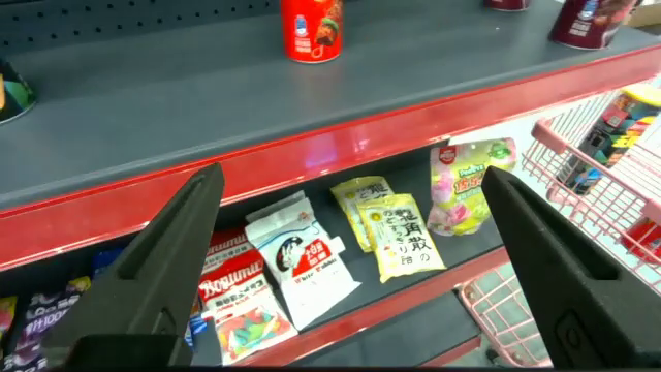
* **the spot at pixel x=408, y=248 distance from lens:** 668 mm
* **depth separation the spot at pixel x=16, y=243 to the spot at pixel x=459, y=129:** 96 mm
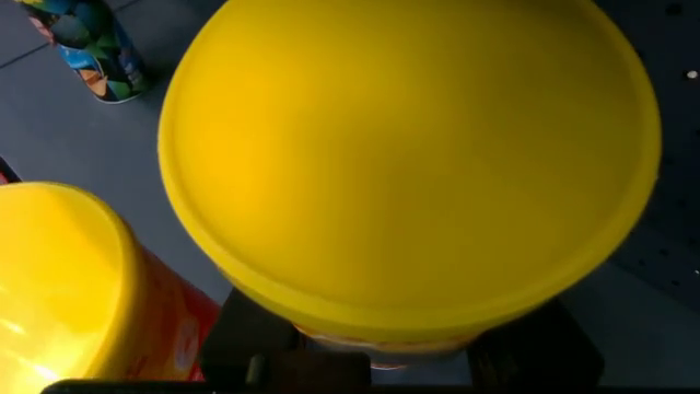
* **the spot at pixel x=140, y=112 distance from lens:** 391 mm
* **depth separation the spot at pixel x=674, y=311 to the spot at pixel x=25, y=60:** 162 mm
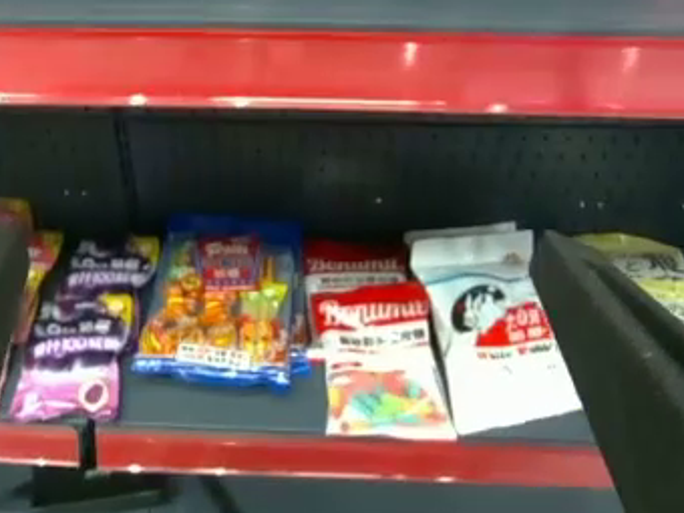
* **the spot at pixel x=244, y=505 distance from lens:** 982 mm
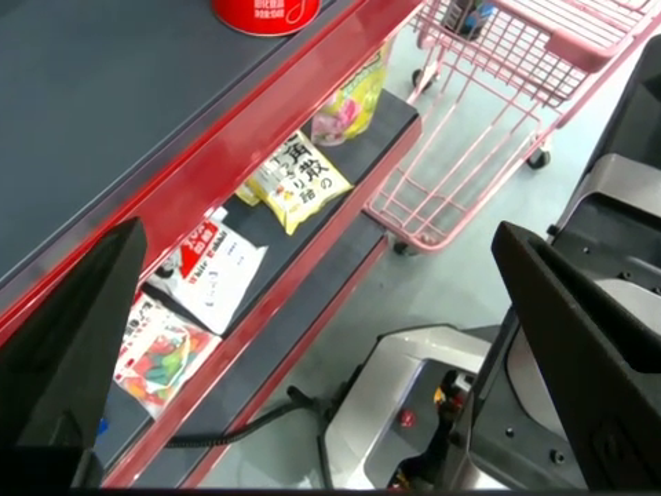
* **the spot at pixel x=416, y=115 distance from lens:** 804 mm
